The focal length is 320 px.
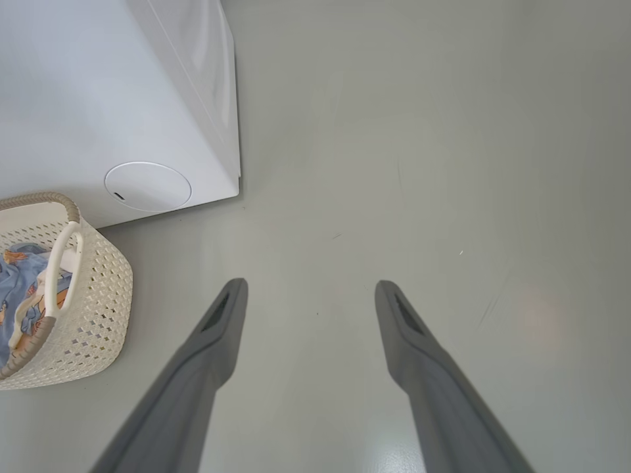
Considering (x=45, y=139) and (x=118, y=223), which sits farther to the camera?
(x=118, y=223)

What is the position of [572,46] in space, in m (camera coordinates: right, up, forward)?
(0.413, 0.306, 0.521)

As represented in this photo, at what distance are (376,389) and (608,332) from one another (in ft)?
0.79

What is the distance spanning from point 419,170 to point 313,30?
1.353ft

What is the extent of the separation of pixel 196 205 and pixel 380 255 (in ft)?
0.94

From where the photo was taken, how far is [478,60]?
53.9cm

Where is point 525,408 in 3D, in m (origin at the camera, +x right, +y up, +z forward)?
(0.198, -0.163, 0.311)

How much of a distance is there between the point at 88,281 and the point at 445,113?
20.82 inches

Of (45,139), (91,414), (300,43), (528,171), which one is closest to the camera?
(45,139)

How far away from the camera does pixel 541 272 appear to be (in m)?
0.37

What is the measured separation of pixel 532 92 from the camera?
1.606ft

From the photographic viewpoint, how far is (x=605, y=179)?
0.41m

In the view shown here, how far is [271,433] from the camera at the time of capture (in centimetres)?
33.6

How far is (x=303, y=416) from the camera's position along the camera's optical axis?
33.9 centimetres

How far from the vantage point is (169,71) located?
29.9 centimetres

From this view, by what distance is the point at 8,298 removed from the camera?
41.4 centimetres

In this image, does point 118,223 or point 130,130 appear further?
point 118,223

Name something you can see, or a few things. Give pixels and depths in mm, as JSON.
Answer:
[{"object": "basket", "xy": [97, 296], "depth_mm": 359}, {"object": "round filter cover", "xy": [146, 186], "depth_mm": 412}]
